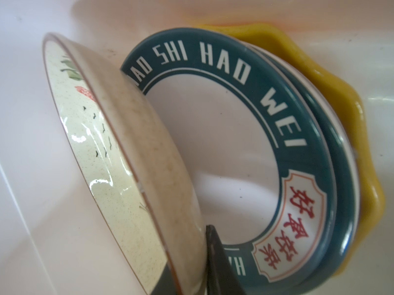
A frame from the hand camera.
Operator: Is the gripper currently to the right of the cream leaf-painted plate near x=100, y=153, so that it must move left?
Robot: yes
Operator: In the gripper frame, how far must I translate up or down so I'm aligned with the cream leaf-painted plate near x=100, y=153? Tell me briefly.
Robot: Move 0.6 cm up.
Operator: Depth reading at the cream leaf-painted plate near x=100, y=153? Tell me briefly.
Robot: Maybe 15.9 cm.
